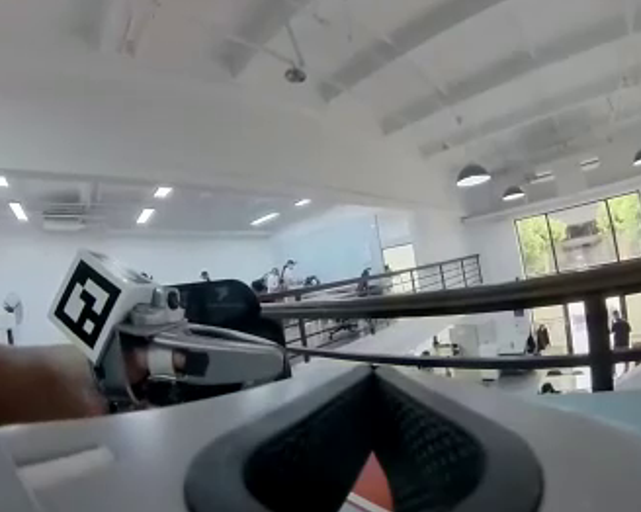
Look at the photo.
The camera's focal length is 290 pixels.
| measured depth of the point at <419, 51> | 313.8cm. |
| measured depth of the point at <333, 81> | 357.3cm. |
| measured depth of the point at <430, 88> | 395.4cm. |
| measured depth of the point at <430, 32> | 268.2cm. |
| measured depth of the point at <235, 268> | 579.0cm. |
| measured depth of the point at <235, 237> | 588.9cm. |
